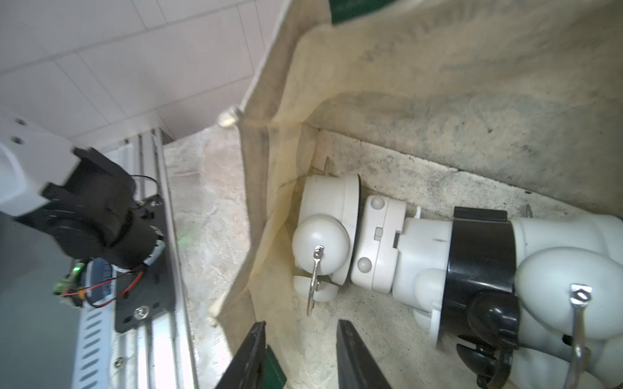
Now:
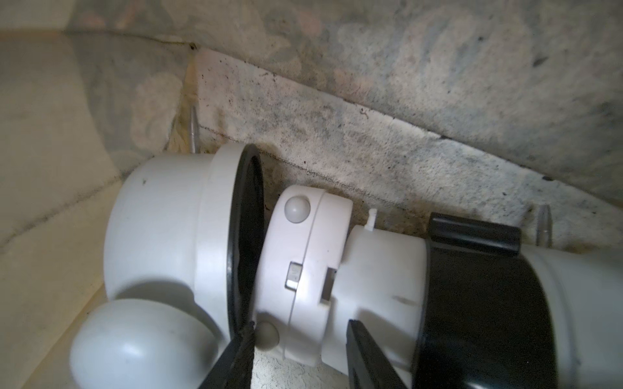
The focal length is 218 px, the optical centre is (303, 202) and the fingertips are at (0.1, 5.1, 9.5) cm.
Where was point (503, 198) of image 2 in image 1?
[504, 206]
